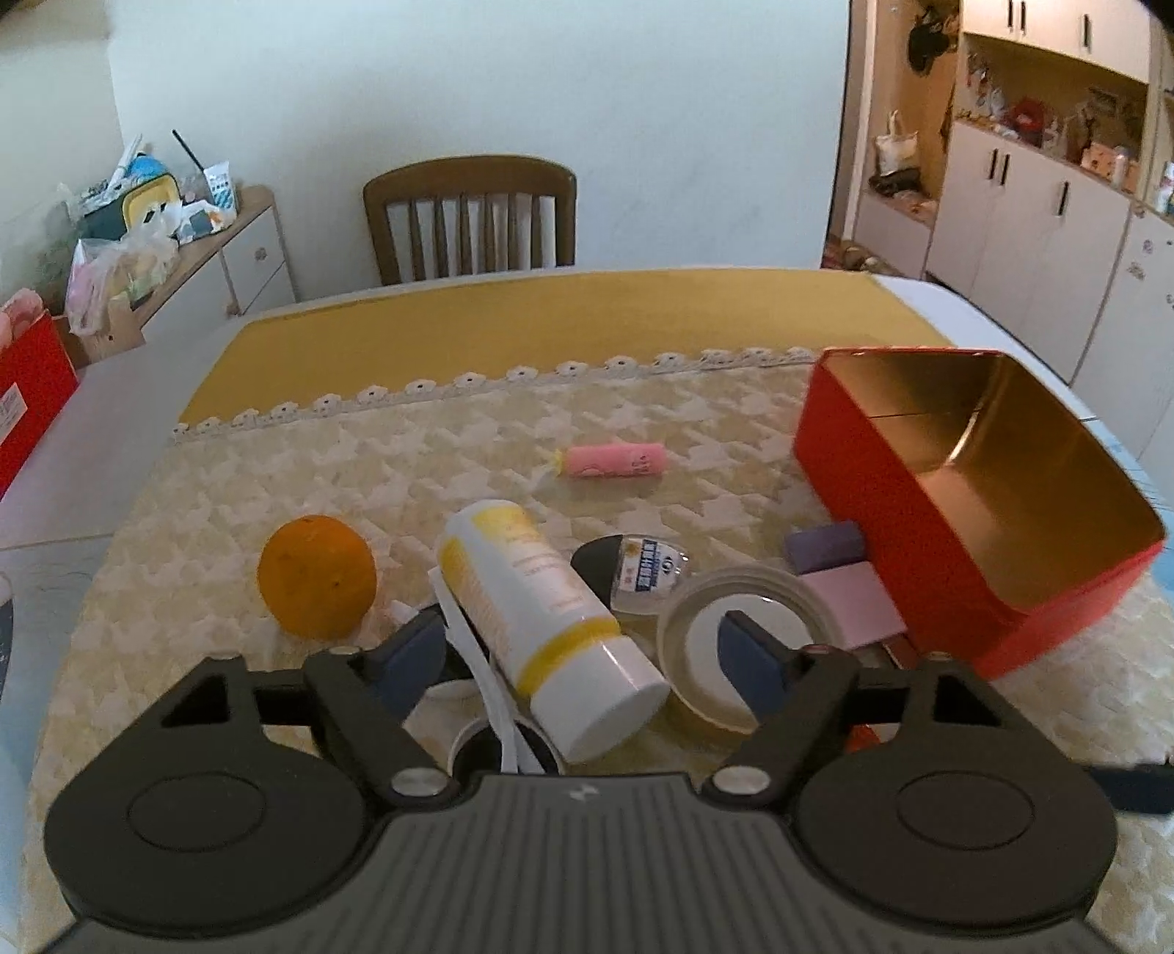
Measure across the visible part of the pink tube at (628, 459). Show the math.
Physical size ~ 5.9 cm
Edge pixels: (559, 461), (667, 459)
Apparent size = sqrt((667 - 559)**2 + (461 - 459)**2) = 108 px
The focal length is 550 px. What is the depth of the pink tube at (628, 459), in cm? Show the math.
Depth = focal length * physical size / apparent size = 550 * 5.9 / 108 = 30.0 cm
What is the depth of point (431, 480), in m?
0.303
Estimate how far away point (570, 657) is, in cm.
17.6
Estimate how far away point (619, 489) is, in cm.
29.5
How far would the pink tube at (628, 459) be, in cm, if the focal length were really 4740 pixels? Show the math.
Depth = focal length * physical size / apparent size = 4740 * 5.9 / 108 = 258.9 cm
